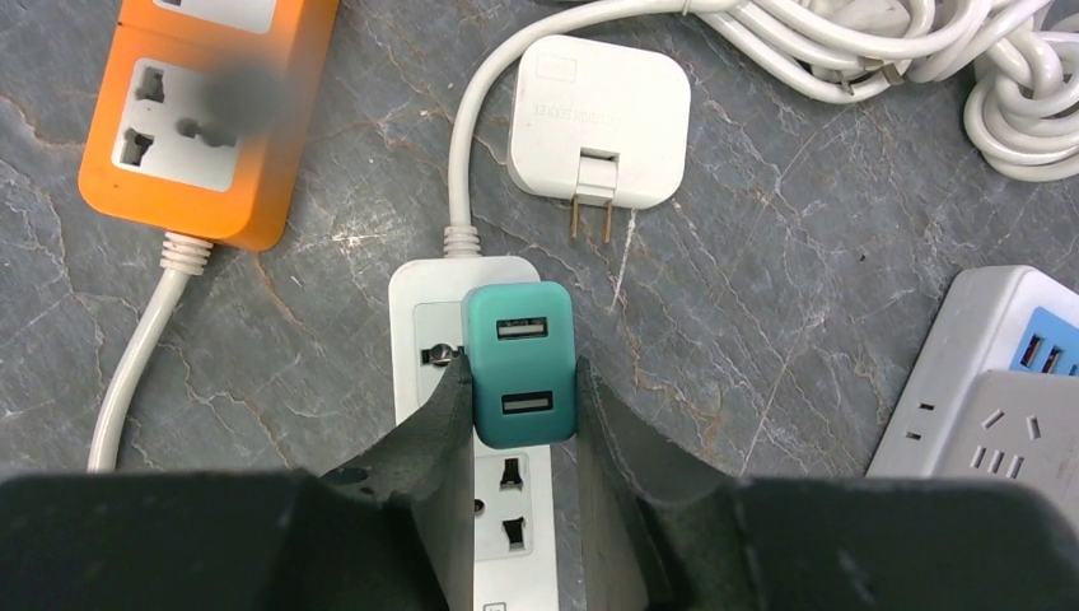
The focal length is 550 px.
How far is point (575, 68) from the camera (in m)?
0.20
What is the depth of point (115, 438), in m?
0.18
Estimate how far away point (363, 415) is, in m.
0.20
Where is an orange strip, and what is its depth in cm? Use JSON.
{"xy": [191, 115], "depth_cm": 16.2}
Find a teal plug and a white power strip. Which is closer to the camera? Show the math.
Teal plug: pixel (518, 363), depth ≈ 13.2 cm
White power strip: pixel (426, 312), depth ≈ 17.3 cm
Compare the depths: 13.2 < 17.3
Answer: teal plug
